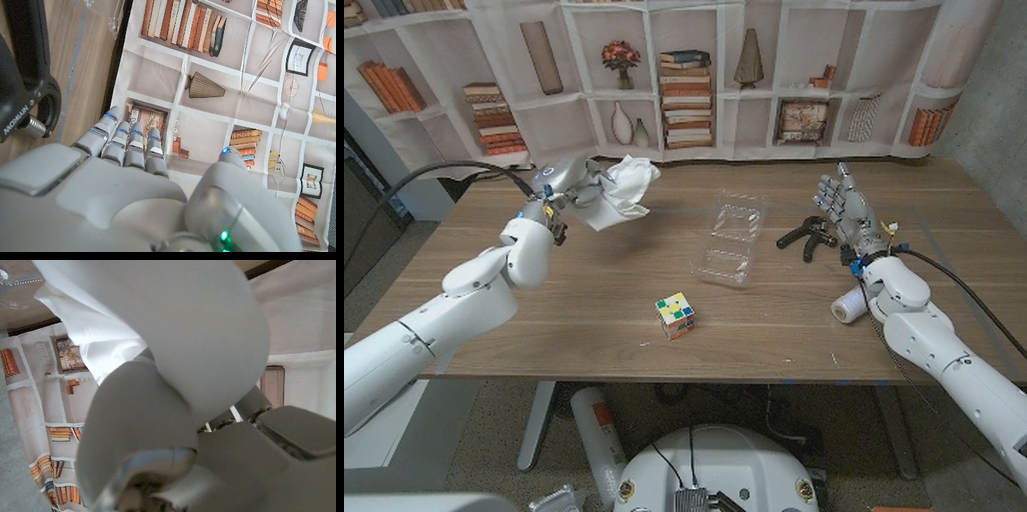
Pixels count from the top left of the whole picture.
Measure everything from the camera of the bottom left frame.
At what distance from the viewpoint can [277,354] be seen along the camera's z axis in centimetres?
41.6

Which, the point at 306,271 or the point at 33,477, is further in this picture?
the point at 33,477

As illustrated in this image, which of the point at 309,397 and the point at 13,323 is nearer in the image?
the point at 309,397

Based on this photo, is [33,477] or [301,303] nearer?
[301,303]

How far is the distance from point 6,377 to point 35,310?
415 mm

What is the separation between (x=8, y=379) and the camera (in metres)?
0.68

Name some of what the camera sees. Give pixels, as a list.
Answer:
- napkin [165,323]

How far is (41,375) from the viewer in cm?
66.3

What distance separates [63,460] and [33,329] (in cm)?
56.1

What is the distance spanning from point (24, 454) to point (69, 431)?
36.4 cm

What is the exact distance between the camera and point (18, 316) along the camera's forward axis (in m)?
0.52

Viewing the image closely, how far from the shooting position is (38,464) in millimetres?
730

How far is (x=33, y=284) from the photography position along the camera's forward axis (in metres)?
0.32

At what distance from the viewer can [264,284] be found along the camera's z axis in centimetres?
39.5

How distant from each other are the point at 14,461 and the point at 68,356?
611 mm

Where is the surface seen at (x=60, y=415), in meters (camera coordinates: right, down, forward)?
(-0.475, 0.118, 0.652)

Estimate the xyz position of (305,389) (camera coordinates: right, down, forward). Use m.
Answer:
(0.343, 0.010, 0.410)

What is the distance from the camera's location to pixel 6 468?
69.9 centimetres
